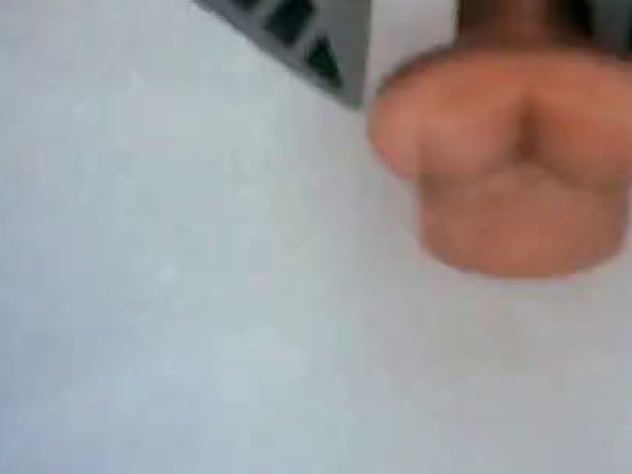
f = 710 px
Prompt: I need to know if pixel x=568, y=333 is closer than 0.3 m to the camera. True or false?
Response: true

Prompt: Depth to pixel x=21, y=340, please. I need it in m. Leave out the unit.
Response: 0.139

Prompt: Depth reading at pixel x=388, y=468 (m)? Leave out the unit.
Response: 0.146

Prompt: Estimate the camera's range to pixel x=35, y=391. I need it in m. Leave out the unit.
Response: 0.143

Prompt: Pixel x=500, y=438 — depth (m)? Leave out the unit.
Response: 0.141

